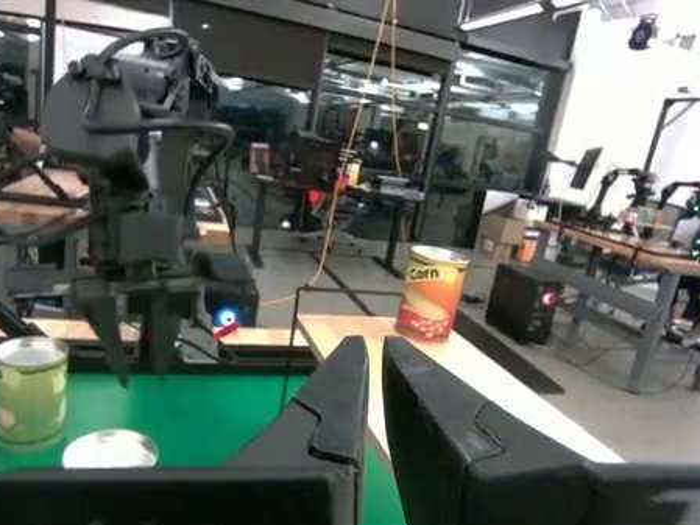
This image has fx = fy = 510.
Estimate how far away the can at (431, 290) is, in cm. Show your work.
Actual size ≈ 10.4 cm
Endpoints: (422, 337), (440, 248)
Size in pixels = √((440 - 422)² + (337 - 248)²) = 91 px
Depth = focal length · actual size / size in pixels = 510 · 10.4 / 91 = 58.3 cm
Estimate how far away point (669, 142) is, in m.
3.574
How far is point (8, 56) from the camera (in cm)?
367.3
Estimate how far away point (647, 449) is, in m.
2.303
